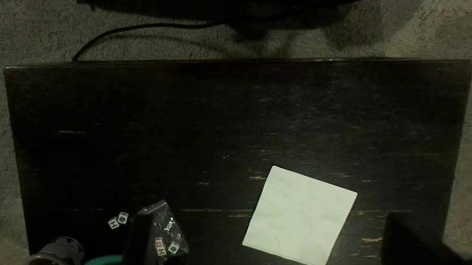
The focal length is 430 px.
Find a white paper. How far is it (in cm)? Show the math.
Position in the image: (305, 206)
Opposite edges: (258, 205), (339, 231)
Apparent size = √((339 − 258)² + (231 − 205)²) = 85 px
Actual size ≈ 15.8 cm
Distance = focal length × actual size / apparent size = 430 × 15.8 / 85 = 79.9 cm
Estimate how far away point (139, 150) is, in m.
0.794
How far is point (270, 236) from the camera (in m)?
0.806
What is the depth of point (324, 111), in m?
0.736
